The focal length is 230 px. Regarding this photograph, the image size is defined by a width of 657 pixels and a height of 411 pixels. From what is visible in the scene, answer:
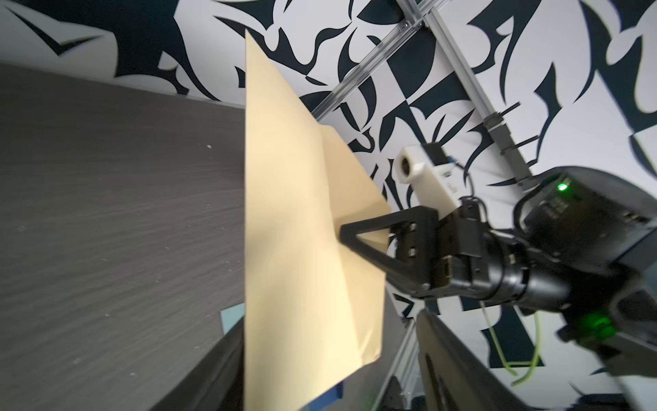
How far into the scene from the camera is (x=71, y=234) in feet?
0.91

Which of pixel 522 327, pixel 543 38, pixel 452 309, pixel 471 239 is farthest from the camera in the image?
pixel 452 309

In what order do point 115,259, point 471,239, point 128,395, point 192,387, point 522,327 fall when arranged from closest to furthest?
point 192,387 < point 471,239 < point 128,395 < point 115,259 < point 522,327

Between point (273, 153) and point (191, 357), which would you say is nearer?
point (273, 153)

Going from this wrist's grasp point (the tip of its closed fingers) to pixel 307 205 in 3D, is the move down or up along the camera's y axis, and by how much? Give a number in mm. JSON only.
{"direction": "up", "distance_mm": 46}

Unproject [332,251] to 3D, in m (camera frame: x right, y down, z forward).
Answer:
(-0.002, 0.037, 0.172)

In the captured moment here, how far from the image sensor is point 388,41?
0.66 meters

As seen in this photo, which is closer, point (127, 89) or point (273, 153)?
point (273, 153)

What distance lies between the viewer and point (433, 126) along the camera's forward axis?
2.148 feet

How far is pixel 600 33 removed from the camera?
18.09 inches

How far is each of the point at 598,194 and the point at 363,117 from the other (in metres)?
0.67

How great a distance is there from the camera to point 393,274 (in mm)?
184

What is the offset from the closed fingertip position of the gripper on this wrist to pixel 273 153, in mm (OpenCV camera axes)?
(-32, -72, 25)

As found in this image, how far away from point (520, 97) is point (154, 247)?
786mm

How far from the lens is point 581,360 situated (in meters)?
0.55

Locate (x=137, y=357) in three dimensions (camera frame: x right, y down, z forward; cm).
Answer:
(-23.7, 17.9, 27.5)

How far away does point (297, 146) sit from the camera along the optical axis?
0.15m

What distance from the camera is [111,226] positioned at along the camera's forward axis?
30.7cm

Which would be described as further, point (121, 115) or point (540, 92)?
point (540, 92)

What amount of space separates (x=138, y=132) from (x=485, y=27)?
2.539 feet

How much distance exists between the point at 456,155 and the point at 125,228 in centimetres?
71.7

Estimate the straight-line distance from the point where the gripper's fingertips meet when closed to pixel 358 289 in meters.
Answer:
0.08

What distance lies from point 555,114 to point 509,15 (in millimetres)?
239

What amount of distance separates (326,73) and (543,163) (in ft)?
1.97

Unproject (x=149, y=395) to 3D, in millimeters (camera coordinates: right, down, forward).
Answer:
(-218, 218, 269)

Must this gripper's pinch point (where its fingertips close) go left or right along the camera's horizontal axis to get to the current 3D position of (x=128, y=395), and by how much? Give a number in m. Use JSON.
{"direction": "left", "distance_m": 0.232}

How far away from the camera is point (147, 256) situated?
32.2 centimetres
